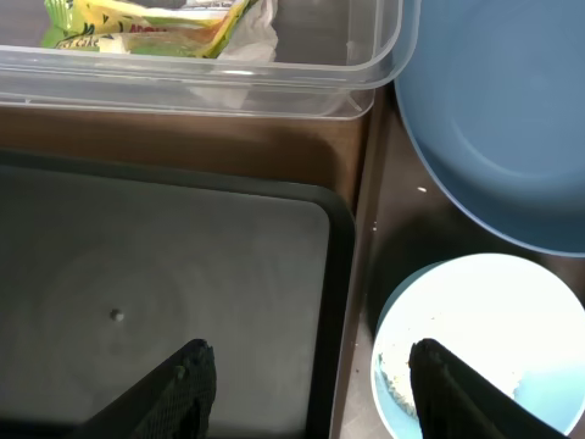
How far does the camera sit from pixel x=207, y=332? Use centimeters. Tell me briefly.
24.7 cm from the camera.
What distance separates pixel x=471, y=127 from the camera? Use centimeters. Tell me briefly.
It's 23.7 cm away.
What distance is pixel x=98, y=184 from the camera at? Use centimeters. Tell me briefly.
Roughly 24.1 cm from the viewpoint.
What's the depth to pixel x=544, y=315? Use centimeters. Tell me briefly.
22.1 cm from the camera.
Not the pixel distance, the real one: how far is pixel x=399, y=338 from pixel x=544, y=315? Use centimeters. Tell me briefly.
It comes to 8.4 cm.
what's the real distance pixel x=471, y=127 to pixel x=207, y=332
Use centimeters. Tell me briefly.
That's roughly 20.5 cm.
